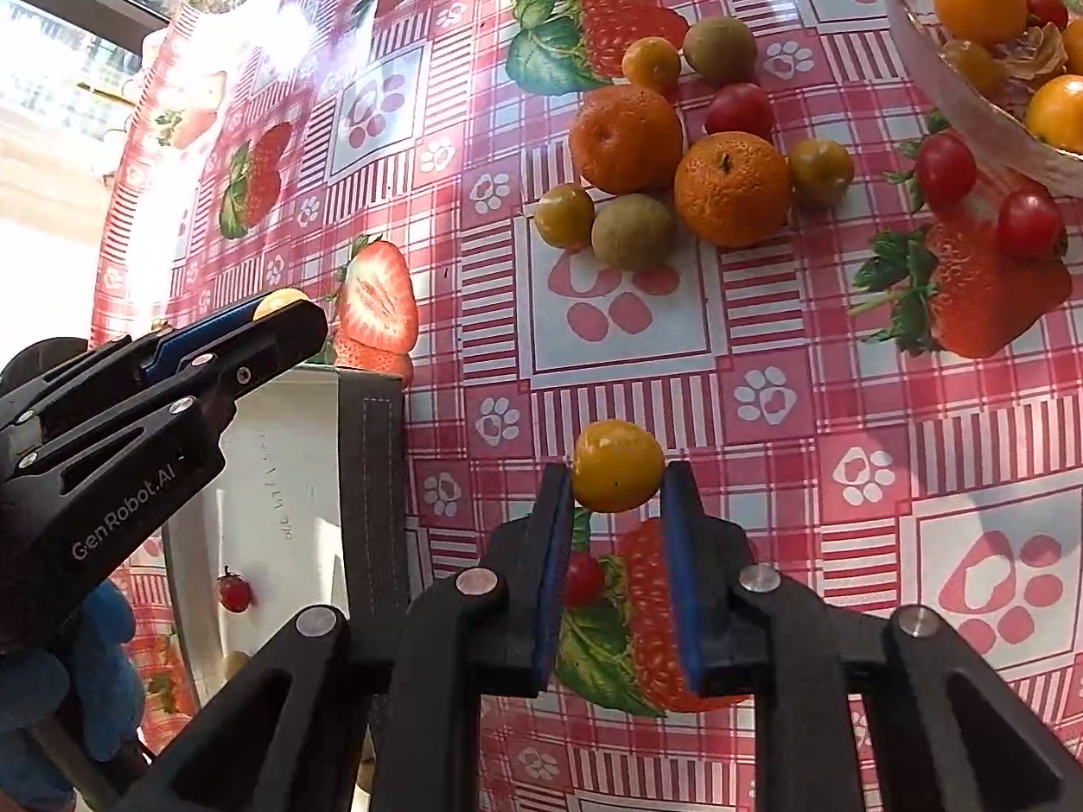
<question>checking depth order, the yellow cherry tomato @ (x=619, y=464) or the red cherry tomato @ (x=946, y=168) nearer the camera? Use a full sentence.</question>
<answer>Between the red cherry tomato @ (x=946, y=168) and the yellow cherry tomato @ (x=619, y=464), the nearer to the camera turns out to be the yellow cherry tomato.</answer>
